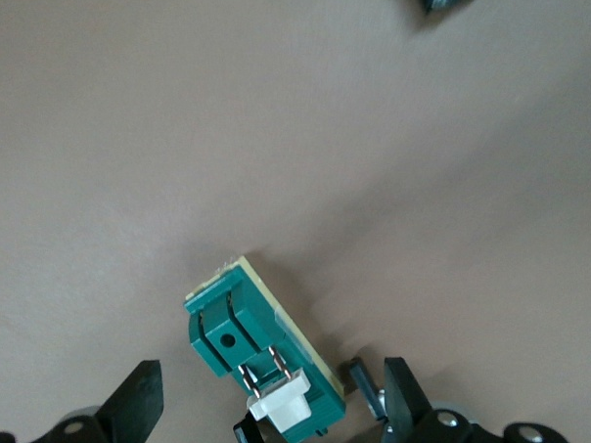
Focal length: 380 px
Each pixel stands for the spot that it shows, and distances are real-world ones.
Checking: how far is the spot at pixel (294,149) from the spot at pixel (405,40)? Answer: 3.6 inches.
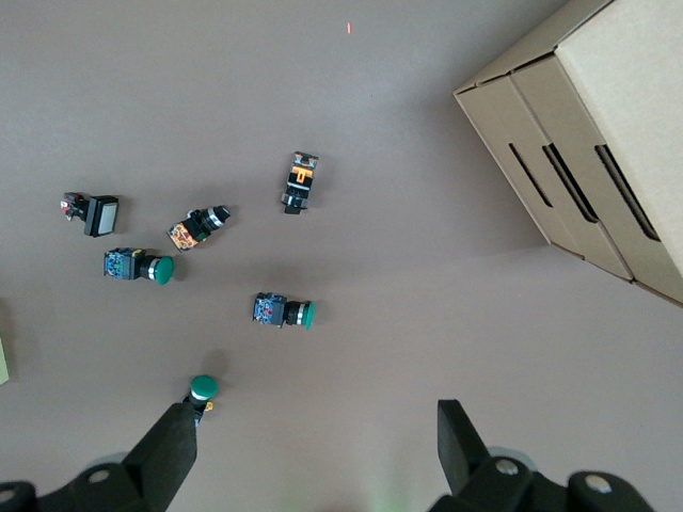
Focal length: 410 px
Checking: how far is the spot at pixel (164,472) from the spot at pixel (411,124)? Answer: 18.6 inches.
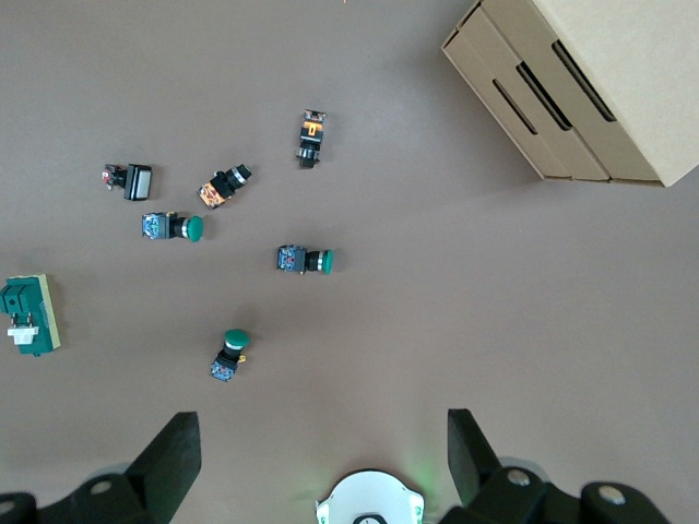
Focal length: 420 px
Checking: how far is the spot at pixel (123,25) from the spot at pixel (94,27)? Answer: 1.6 inches.
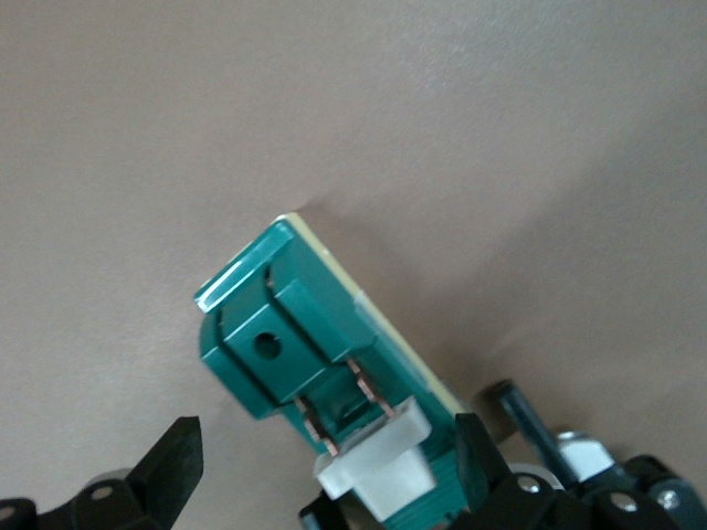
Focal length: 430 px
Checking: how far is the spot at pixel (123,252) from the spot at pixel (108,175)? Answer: 1.2 inches.
